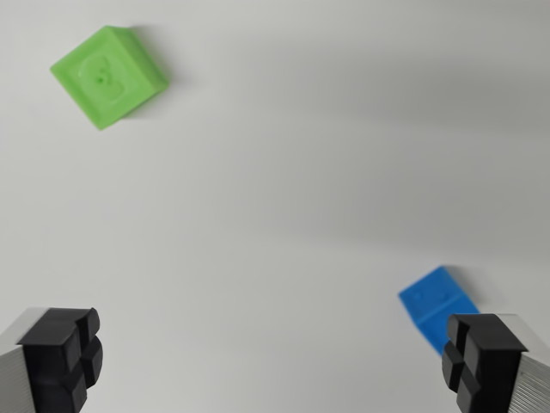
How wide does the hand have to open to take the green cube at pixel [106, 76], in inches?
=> 2.8
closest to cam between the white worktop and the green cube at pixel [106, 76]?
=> green cube
